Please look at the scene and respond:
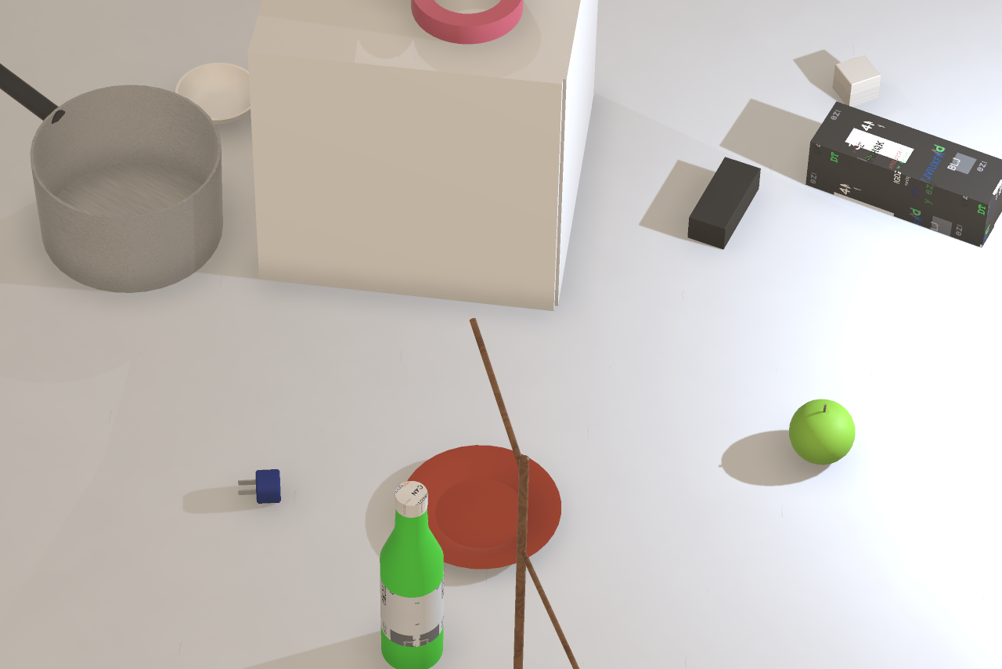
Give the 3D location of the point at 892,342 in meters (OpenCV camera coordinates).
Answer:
(0.409, 0.009, 3.761)

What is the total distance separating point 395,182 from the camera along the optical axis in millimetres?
3677

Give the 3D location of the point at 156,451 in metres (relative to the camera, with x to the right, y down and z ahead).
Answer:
(-0.349, 0.119, 3.645)

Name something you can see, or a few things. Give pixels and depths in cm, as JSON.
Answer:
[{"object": "pot", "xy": [124, 184], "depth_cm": 389.8}, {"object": "plate", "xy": [485, 505], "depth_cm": 359.8}]

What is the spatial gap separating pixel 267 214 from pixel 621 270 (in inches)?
15.18

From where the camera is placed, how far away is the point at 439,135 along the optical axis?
3.618 metres

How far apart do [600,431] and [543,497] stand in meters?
0.116

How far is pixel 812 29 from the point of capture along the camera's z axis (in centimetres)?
408.8

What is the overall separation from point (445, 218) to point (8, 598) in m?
0.598

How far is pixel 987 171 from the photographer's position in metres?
3.841

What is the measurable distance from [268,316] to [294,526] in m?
0.289

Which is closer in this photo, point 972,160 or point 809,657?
point 809,657

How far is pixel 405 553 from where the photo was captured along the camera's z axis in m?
3.345

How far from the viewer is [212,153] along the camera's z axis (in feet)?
12.578

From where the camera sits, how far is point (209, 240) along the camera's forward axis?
3.809 metres

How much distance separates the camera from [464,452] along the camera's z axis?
3.632 metres
